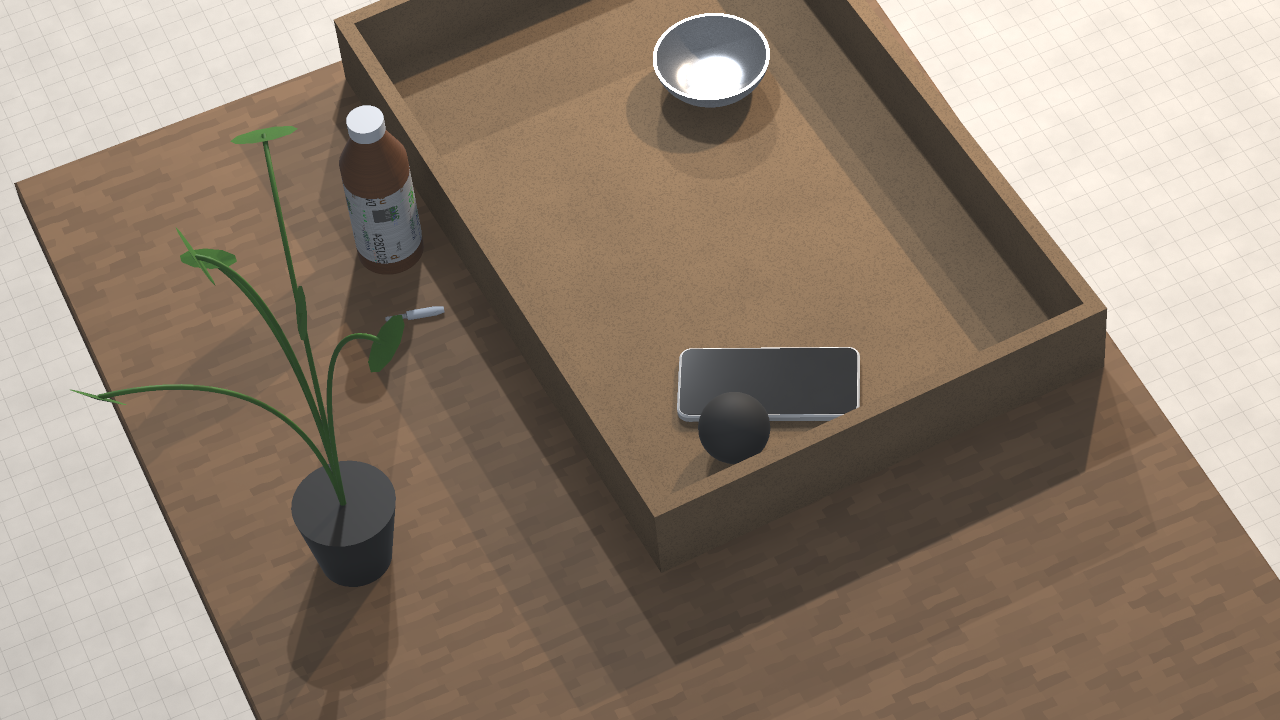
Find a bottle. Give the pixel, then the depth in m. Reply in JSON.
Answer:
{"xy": [379, 195], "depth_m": 2.879}

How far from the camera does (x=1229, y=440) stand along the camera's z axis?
366.3cm

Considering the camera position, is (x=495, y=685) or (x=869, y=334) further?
(x=869, y=334)

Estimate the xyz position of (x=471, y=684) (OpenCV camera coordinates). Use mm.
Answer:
(-128, 247, 2706)

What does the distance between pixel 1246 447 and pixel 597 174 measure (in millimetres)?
958

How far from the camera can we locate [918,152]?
3.00m

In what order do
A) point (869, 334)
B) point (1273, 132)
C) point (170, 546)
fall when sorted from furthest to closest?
point (1273, 132), point (170, 546), point (869, 334)

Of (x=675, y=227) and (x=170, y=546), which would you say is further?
(x=170, y=546)

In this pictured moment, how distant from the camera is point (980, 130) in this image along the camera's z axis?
12.945 feet

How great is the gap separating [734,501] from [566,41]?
0.55 m

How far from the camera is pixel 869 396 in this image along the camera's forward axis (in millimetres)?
2842

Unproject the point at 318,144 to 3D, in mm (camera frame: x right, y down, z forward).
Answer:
(-276, -185, 3053)

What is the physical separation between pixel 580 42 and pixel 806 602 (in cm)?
62.0

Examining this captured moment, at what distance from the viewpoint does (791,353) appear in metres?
2.86

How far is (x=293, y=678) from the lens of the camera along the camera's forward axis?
107.11 inches

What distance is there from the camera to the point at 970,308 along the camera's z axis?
9.480 feet

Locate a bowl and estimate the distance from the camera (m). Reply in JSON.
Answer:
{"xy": [711, 59], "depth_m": 3.072}

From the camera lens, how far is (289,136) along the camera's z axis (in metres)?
3.06

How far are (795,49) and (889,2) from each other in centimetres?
101.8
